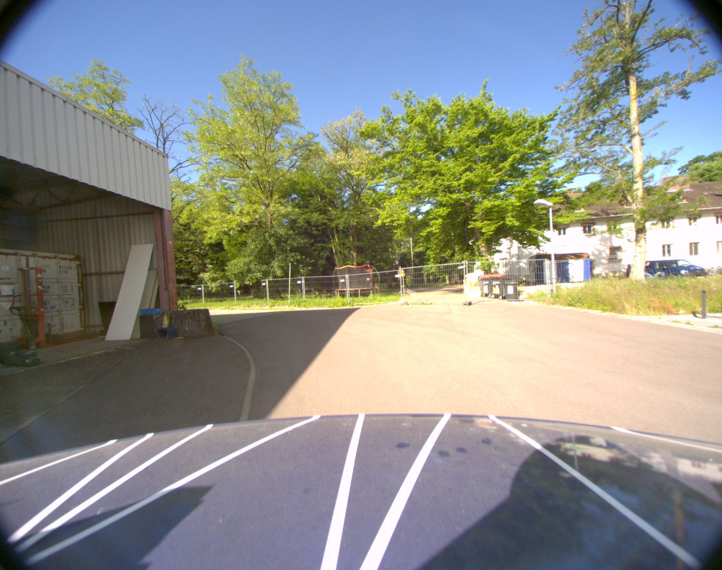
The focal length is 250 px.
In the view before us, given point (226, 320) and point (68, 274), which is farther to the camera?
point (226, 320)

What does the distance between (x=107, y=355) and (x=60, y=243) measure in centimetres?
547

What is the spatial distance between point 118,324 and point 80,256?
3112mm

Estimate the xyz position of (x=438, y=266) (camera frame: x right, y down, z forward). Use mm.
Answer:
(13992, -3911, 46613)

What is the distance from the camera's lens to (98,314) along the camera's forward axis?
27.0ft

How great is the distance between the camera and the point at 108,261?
811cm

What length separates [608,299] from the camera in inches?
353

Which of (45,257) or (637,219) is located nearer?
(45,257)

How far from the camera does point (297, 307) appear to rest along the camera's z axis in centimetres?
1625

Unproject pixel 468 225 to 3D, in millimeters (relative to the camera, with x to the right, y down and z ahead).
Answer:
(7721, -4506, 18445)

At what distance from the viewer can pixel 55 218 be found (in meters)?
8.32

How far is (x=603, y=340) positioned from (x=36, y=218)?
1654cm

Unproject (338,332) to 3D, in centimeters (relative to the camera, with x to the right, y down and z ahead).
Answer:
(-76, 141, 798)

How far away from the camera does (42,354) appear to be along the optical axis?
21.4 ft

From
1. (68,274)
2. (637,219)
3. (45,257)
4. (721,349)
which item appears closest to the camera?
(721,349)

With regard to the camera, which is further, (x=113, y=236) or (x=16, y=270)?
(x=113, y=236)

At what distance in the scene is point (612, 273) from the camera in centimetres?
3017

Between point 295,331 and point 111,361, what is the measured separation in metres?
4.58

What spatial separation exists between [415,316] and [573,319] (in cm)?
554

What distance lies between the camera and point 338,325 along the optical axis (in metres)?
9.20

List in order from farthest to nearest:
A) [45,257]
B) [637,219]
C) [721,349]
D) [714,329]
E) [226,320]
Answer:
[637,219], [226,320], [45,257], [714,329], [721,349]

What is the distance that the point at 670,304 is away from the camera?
791 centimetres

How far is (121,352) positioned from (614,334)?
494 inches
